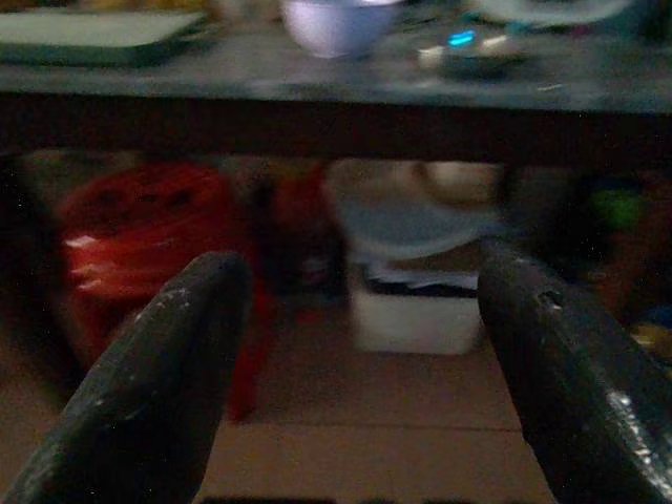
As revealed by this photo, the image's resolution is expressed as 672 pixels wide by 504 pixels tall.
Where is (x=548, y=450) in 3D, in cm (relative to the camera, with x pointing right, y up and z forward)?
(3.4, -3.2, 6.8)

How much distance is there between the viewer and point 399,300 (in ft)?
3.08

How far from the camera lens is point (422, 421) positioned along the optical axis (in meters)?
0.86

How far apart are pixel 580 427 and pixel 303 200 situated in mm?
995

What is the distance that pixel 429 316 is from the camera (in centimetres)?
97.1

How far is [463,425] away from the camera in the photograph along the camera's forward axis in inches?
34.09

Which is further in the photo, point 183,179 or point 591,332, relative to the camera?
point 183,179

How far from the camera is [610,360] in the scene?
6.0 cm

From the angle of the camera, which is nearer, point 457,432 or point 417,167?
point 457,432

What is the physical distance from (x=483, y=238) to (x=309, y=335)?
458 millimetres

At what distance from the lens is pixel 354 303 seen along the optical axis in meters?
0.97

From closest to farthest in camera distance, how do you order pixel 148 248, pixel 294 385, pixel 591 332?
pixel 591 332 → pixel 148 248 → pixel 294 385

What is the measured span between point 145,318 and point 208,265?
0.02 m

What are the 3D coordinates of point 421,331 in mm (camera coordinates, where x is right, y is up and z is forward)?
(191, -187, 999)

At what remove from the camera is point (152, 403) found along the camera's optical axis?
58mm

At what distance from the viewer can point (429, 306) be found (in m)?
0.95

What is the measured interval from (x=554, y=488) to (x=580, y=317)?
0.097ft

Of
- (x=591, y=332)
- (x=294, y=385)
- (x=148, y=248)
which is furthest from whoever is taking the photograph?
(x=294, y=385)

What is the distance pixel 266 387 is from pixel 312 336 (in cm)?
15.8

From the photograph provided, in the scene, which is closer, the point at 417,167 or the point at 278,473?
the point at 278,473

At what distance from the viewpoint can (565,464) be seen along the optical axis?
64 mm

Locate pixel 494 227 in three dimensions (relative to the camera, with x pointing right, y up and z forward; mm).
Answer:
(357, 55, 990)

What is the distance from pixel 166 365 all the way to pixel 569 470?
62mm
